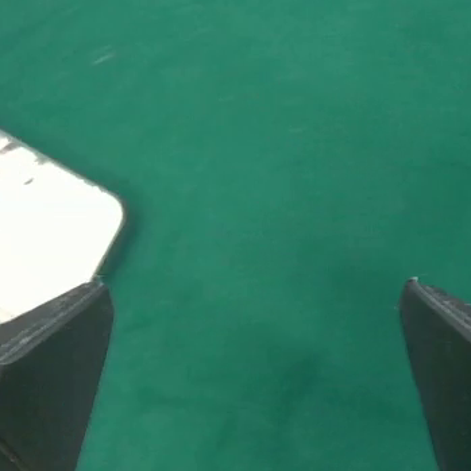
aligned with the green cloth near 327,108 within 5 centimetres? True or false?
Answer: false
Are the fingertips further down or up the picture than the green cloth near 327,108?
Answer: The fingertips are further down in the picture.
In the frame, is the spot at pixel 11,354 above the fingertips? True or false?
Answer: False.
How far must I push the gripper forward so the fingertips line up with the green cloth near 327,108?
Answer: The green cloth near 327,108: 0.165 metres.
